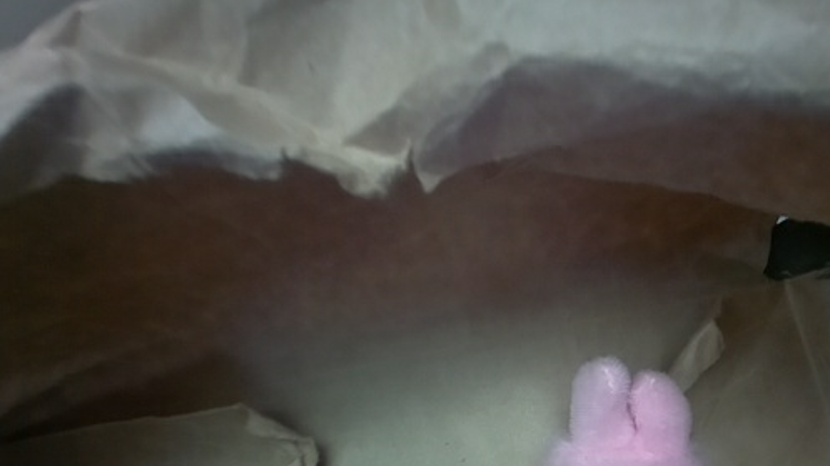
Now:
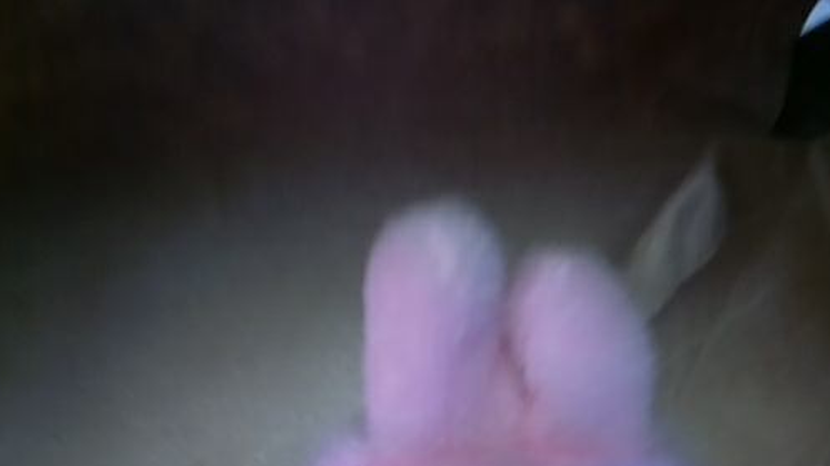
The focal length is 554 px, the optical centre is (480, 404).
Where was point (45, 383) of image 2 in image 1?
[382, 419]
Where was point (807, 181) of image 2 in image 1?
[782, 303]
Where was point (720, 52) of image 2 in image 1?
[730, 237]
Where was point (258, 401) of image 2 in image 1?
[488, 428]
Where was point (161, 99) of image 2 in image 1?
[444, 281]
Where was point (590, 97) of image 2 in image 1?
[657, 265]
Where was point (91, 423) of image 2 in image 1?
[406, 439]
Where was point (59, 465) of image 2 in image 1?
[391, 459]
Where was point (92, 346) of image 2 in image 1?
[404, 400]
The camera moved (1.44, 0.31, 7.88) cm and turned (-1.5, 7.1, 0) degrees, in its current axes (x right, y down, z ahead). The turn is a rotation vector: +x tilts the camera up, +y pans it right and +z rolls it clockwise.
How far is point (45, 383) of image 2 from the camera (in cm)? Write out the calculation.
In image 1: (382, 419)
Lens distortion: too large to triangulate
Estimated depth ≈ 7.4 cm
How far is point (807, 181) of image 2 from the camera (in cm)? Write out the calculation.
In image 1: (782, 303)
Lens distortion: too large to triangulate
Estimated depth ≈ 8.6 cm
